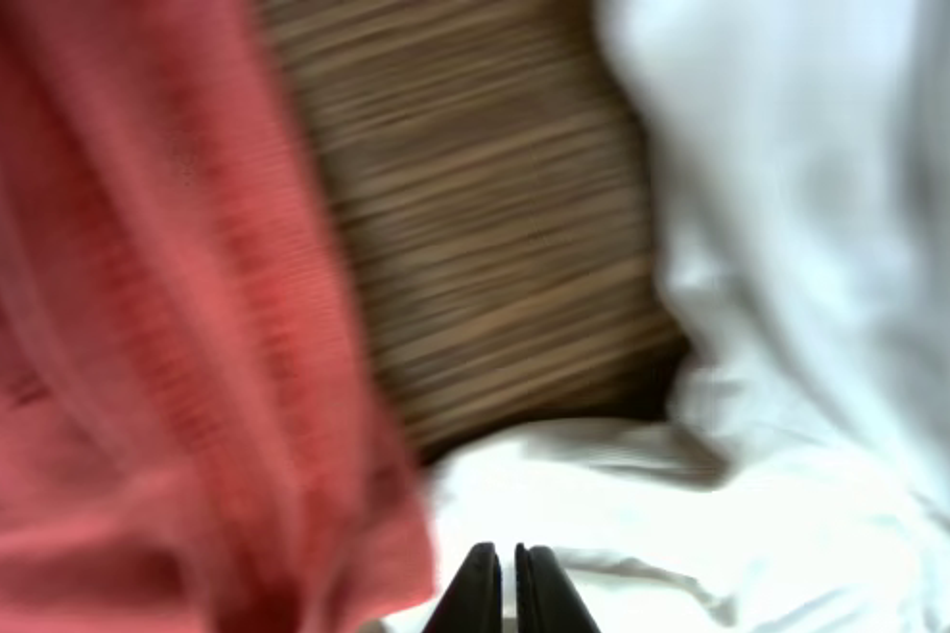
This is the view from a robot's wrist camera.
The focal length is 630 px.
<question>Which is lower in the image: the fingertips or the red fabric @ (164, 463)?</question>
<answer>the fingertips</answer>
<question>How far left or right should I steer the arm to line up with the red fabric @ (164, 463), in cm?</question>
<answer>5.7 cm to the left</answer>
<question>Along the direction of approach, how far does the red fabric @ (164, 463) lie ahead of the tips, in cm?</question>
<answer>1.0 cm</answer>
